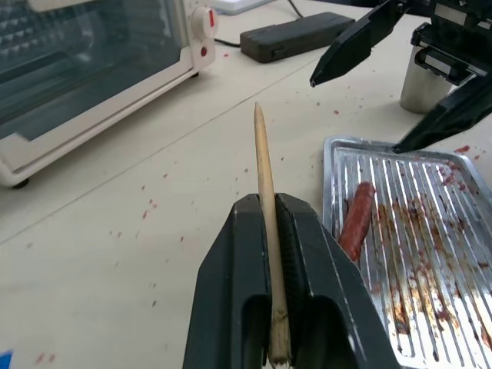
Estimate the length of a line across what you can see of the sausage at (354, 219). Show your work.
Physical span ≈ 1.8 cm
Opposite edges: (345, 216), (369, 224)
Span in the image = √((369 - 345)² + (224 - 216)²) = 25 px
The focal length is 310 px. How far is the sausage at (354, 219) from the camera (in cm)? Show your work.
Depth = focal length × physical span / span in the image = 310 × 1.8 / 25 = 22.3 cm
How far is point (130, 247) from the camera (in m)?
0.239
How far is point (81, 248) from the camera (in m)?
0.242
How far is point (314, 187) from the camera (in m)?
0.270
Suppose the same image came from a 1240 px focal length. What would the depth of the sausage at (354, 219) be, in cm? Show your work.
Depth = focal length × physical span / span in the image = 1240 × 1.8 / 25 = 89.3 cm
